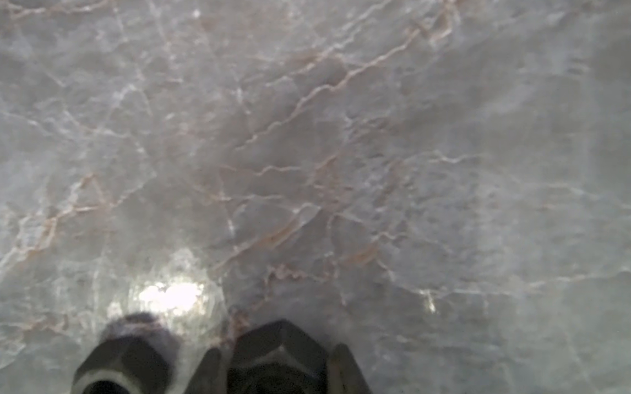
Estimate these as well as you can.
What's the distance to the spot at pixel x=246, y=362 from the camera position, in cm? 9.0 cm
What's the distance to the spot at pixel x=202, y=45 from the camera position, in cm? 8.1 cm
What's the distance to the spot at pixel x=624, y=223 from the camera position, in cm? 9.5 cm
What's the distance to the spot at pixel x=351, y=250 from the camera position, in cm? 9.4 cm
What's the distance to the spot at pixel x=501, y=157 from the camera position, in cm? 9.0 cm
